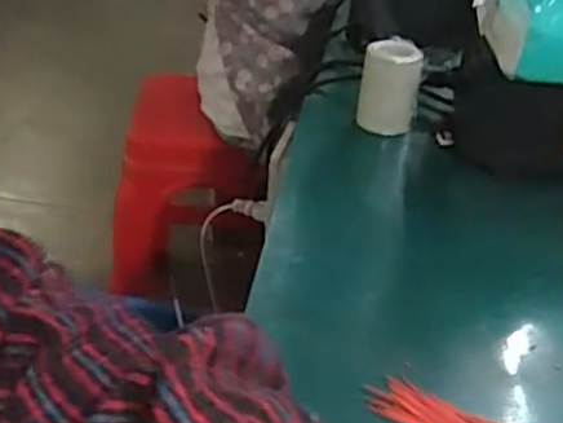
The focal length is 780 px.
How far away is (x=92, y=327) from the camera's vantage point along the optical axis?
0.282 metres

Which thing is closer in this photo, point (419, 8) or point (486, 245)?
point (486, 245)

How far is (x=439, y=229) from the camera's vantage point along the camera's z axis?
533 millimetres

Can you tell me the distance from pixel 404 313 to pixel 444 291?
0.035 meters

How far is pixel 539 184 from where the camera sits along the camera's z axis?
1.884 ft

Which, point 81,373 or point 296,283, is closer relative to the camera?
point 81,373

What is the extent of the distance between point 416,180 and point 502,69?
100 mm

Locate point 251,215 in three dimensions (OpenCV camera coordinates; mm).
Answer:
(-28, 4, 730)

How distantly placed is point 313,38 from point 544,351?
28.72 inches

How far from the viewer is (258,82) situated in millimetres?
1129

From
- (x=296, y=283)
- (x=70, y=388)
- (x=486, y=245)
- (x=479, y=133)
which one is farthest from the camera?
(x=479, y=133)

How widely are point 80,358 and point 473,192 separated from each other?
1.209 feet

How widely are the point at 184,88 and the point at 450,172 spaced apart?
0.828 meters

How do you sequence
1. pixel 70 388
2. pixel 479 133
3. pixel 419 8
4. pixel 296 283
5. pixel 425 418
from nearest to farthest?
1. pixel 70 388
2. pixel 425 418
3. pixel 296 283
4. pixel 479 133
5. pixel 419 8

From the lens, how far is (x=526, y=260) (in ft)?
1.665

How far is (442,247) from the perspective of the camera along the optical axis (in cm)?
51.7

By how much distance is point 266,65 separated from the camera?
1125mm

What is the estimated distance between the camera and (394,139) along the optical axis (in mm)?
624

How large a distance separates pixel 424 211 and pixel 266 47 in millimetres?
627

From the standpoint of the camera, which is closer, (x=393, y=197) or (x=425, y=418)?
(x=425, y=418)

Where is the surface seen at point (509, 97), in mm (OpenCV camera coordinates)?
(164, -81, 563)

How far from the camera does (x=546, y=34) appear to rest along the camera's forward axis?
0.515 meters

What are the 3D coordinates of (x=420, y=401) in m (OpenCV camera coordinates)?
(0.071, 0.097, 0.389)
